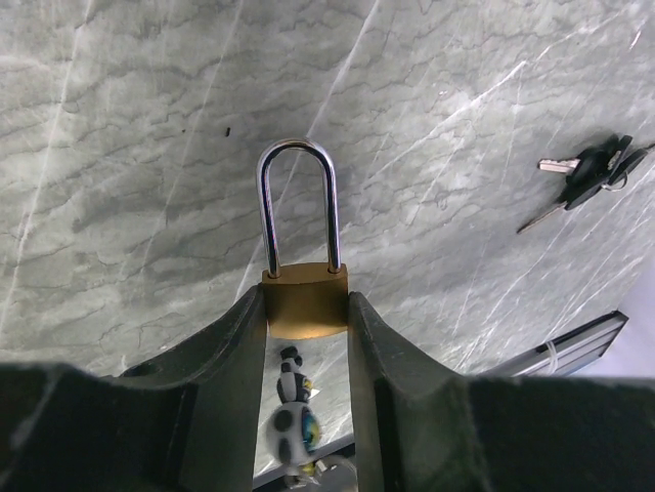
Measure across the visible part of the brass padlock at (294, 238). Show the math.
Real span ≈ 2.4 cm
Edges: (264, 240), (338, 236)
Apparent span = √((338 − 264)² + (240 − 236)²) = 74 px
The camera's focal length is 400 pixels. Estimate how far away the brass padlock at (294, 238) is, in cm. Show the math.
Depth = focal length × real span ÷ apparent span = 400 × 2.4 ÷ 74 = 13.0 cm
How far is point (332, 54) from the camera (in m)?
0.13
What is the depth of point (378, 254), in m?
0.20
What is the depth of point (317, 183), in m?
0.16
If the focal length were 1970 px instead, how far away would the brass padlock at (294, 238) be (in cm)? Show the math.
Depth = focal length × real span ÷ apparent span = 1970 × 2.4 ÷ 74 = 63.9 cm
